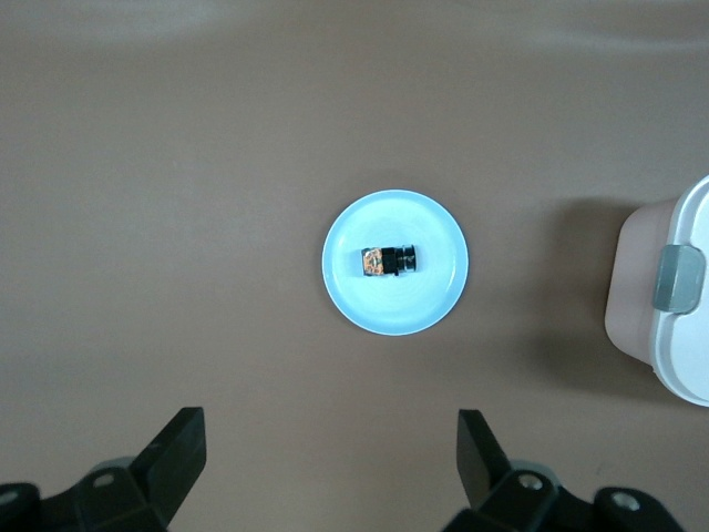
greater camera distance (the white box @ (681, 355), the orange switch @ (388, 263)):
orange switch
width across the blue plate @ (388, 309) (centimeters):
18.7
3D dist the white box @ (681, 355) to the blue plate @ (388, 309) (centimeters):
31.6
